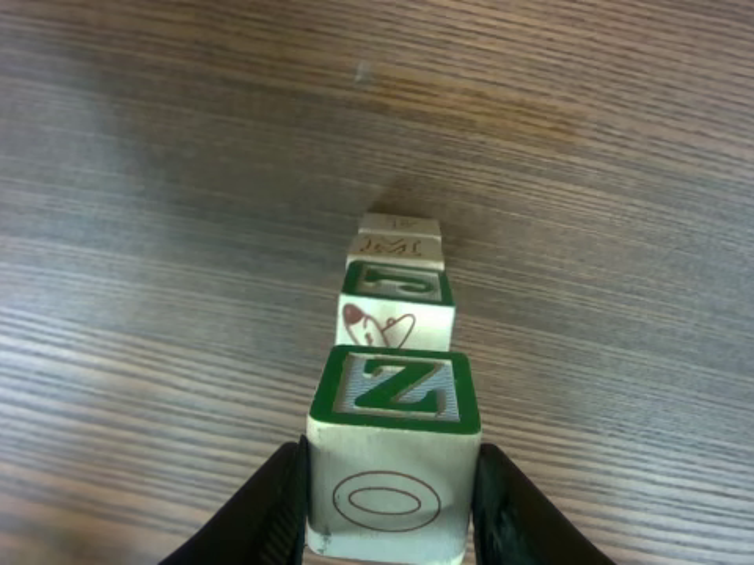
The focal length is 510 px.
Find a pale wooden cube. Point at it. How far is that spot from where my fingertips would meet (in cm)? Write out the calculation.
Where the fingertips would meet: pixel (389, 468), depth ≈ 9.5 cm
Pale wooden cube: pixel (393, 415), depth ≈ 9.0 cm
Forward = object depth - fingertip depth = 9.0 - 9.5 = -0.5 cm
Right of the fingertips ≈ 0.1 cm
Down from the fingertips ≈ -1.1 cm
Straight-line distance = sqrt(forward^2 + right^2 + down^2) = sqrt((-0.5)^2 + 0.1^2 + (-1.1)^2) = 1.2 cm
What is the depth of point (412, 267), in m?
0.153
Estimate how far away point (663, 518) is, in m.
0.259
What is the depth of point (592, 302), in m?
0.221
